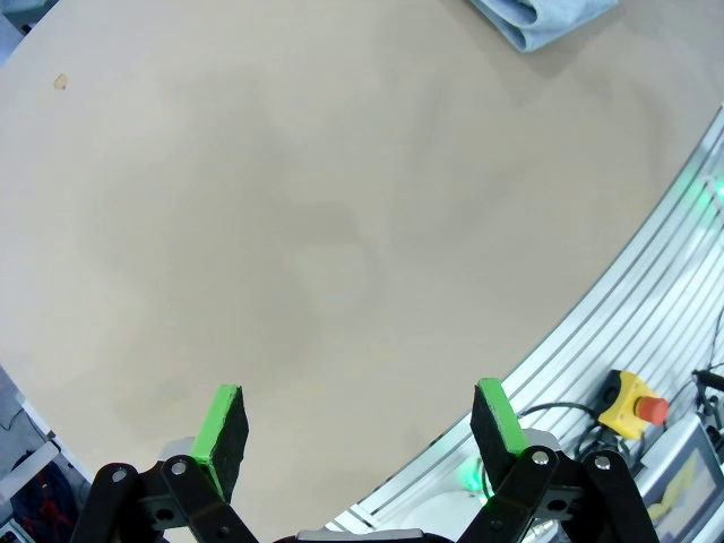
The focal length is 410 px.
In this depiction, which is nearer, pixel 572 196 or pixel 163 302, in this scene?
pixel 163 302

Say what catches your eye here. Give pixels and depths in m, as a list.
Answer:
- red button (655, 411): 0.420 m

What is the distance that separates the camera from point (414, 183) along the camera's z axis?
32.9 centimetres

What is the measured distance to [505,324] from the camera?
0.347 meters

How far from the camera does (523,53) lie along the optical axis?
32.7 cm

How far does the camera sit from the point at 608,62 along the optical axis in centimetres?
33.5

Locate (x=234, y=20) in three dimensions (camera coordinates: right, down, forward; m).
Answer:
(-0.110, -0.226, 0.301)

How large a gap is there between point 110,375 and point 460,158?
36.4 centimetres

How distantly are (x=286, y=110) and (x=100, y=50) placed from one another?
203 mm

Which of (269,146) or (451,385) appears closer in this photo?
(269,146)

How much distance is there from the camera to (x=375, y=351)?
33.8 cm

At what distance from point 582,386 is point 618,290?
0.146 meters

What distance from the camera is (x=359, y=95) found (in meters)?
0.318

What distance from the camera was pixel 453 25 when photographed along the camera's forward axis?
0.318 meters

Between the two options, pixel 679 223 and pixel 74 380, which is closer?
pixel 74 380

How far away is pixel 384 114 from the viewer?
1.053 feet

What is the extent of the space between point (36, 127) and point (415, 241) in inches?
14.93

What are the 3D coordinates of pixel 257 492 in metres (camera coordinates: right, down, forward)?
(-0.096, 0.200, 0.341)
